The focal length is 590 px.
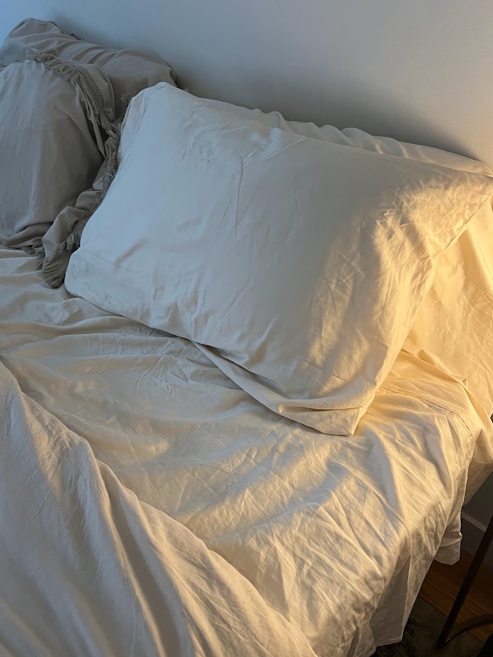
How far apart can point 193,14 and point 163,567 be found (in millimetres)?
1316

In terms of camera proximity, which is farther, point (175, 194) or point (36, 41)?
point (36, 41)

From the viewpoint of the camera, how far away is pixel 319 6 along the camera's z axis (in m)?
1.21

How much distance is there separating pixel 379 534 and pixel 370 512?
3cm

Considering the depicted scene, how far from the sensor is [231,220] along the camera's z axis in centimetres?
99

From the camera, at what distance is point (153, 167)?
1.11m

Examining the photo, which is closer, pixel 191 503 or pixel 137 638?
pixel 137 638

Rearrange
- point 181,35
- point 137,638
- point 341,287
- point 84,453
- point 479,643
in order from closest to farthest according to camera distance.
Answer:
point 137,638, point 84,453, point 341,287, point 479,643, point 181,35

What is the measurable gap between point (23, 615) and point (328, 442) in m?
0.48

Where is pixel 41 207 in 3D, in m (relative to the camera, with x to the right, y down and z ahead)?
(-0.46, -0.27, 1.33)

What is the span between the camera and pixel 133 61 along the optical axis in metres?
1.47

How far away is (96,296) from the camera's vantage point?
3.77ft

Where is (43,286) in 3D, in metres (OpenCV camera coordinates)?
(-0.42, -0.09, 1.22)

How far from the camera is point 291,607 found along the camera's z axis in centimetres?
67

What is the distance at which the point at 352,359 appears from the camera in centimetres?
94

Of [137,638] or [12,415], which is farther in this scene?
[12,415]

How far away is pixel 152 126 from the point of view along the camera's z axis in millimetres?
1160

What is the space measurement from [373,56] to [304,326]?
0.61 m

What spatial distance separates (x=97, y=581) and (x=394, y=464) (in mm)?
452

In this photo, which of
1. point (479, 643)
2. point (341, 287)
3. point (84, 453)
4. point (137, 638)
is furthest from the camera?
point (479, 643)

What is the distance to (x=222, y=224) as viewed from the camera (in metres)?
1.00

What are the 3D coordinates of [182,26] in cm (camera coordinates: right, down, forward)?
(-16, -76, 149)

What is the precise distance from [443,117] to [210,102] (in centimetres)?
46
